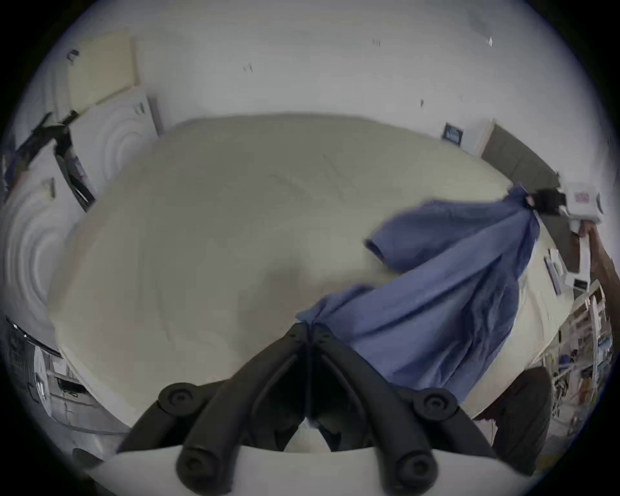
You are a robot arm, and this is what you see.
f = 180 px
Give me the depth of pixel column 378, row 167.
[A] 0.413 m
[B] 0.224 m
A
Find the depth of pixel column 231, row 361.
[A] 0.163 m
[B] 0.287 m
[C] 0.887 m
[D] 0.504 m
A
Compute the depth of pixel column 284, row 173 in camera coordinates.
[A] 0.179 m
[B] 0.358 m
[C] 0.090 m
B
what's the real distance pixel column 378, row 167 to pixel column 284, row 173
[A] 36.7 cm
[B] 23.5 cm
B
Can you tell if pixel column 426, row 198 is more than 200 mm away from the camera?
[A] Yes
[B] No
A
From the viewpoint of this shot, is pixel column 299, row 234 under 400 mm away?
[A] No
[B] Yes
B
